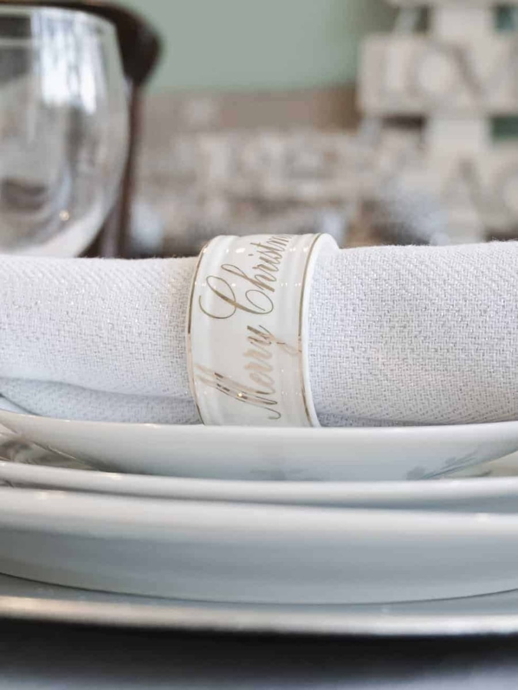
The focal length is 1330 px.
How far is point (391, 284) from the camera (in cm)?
33.1
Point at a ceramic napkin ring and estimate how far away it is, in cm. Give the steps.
Location: (252, 330)
Endpoints: (244, 425), (261, 234)
Apparent span = √((261 − 244)² + (425 − 234)²) = 192 px
Real span ≈ 4.7 cm
Distance = focal length × real span ÷ apparent span = 1330 × 4.7 ÷ 192 = 32.6 cm
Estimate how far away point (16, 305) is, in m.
0.353
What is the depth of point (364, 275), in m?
0.334
